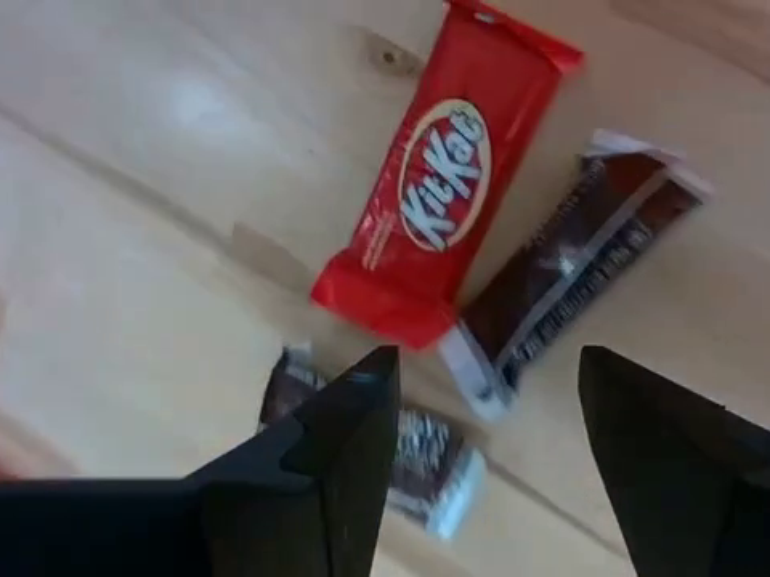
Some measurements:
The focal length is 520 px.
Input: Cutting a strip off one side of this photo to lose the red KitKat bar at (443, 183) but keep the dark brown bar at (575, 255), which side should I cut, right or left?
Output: left
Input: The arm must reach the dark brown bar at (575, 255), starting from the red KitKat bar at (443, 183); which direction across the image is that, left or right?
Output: right
